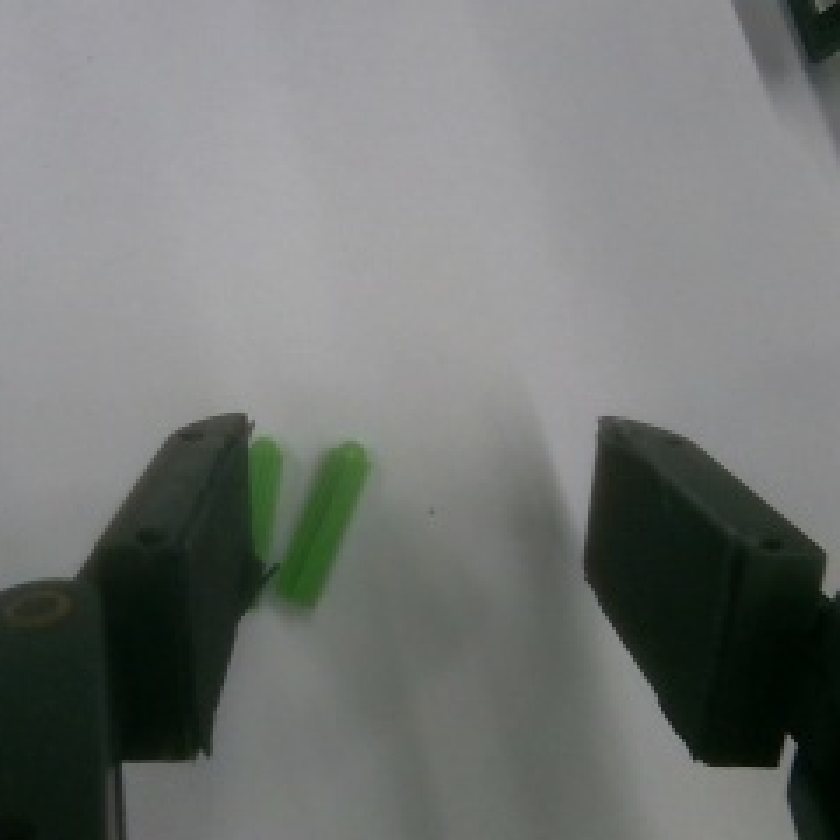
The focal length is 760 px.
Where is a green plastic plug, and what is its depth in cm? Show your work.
Position in the image: (344, 463)
Edge pixels: (294, 599), (355, 442)
Span in the image = √((355 − 294)² + (599 − 442)²) = 168 px
Actual span ≈ 2.6 cm
Distance from the camera = focal length × actual span / span in the image = 760 × 2.6 / 168 = 11.8 cm
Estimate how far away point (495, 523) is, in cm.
12.0
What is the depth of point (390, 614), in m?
0.118
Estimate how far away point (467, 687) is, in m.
0.117
